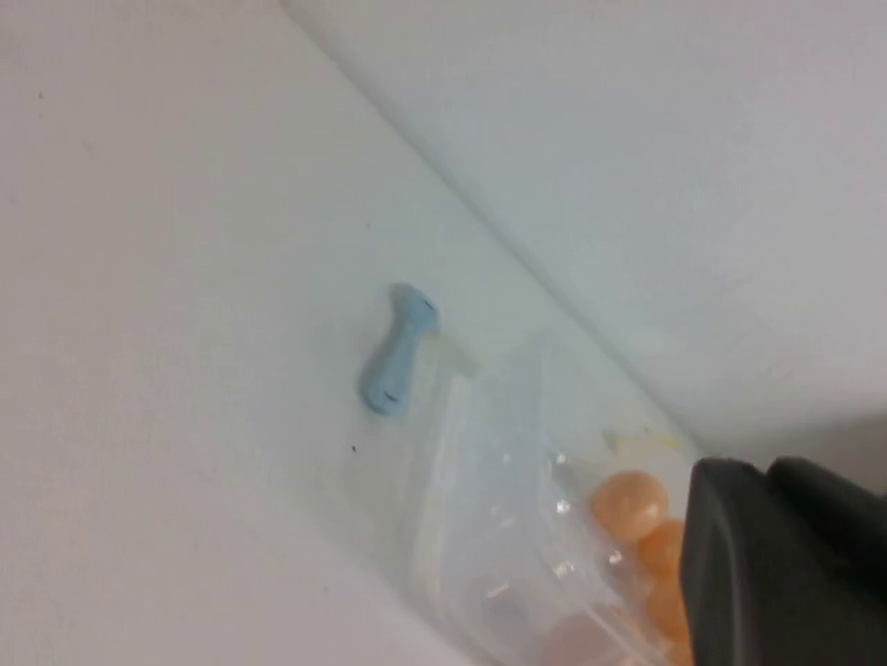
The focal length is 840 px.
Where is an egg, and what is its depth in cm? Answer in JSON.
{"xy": [629, 505], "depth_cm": 50.9}
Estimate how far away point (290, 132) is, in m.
0.564
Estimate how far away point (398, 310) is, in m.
0.517
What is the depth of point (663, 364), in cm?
85.7
